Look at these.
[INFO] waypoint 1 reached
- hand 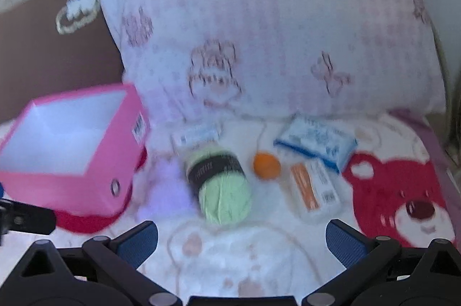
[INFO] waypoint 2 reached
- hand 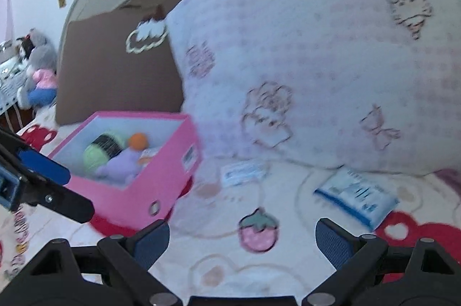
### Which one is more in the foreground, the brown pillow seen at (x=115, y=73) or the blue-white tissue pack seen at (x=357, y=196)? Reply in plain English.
The blue-white tissue pack, I think.

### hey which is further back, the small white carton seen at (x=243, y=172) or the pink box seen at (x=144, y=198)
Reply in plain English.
The small white carton is the more distant one.

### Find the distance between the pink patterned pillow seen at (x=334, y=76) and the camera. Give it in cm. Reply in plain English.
Maybe 43.1 centimetres.

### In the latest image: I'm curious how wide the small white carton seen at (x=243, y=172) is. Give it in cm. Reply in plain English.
The small white carton seen at (x=243, y=172): about 4.2 centimetres.

